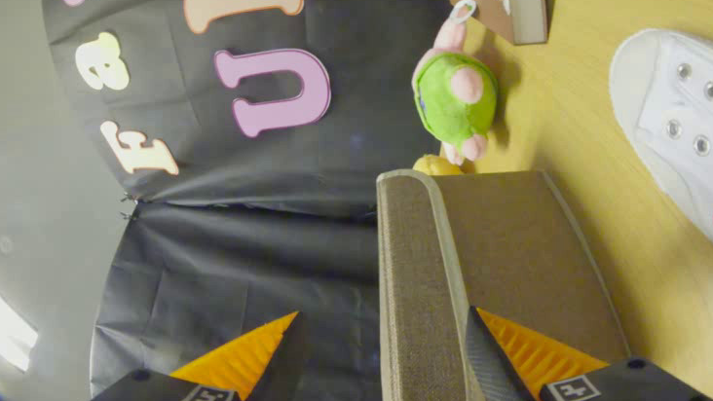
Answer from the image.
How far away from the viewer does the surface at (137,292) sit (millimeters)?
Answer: 999
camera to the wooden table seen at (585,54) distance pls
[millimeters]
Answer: 189
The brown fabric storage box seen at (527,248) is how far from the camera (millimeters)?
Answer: 208
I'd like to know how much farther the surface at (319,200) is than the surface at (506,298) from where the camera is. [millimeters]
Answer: 985
